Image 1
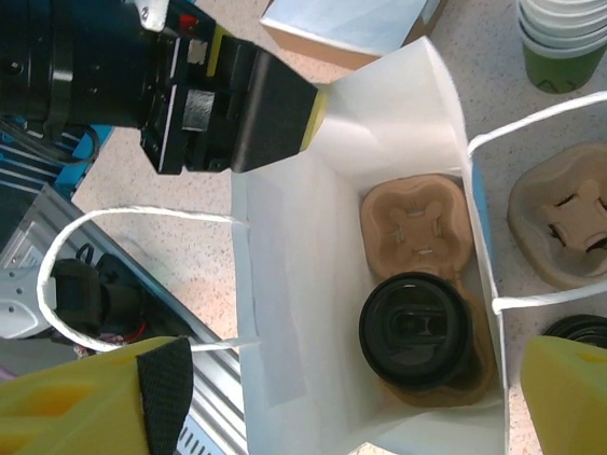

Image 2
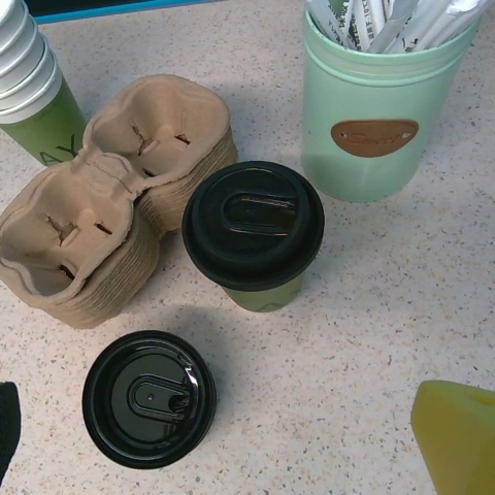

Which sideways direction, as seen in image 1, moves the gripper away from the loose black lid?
left
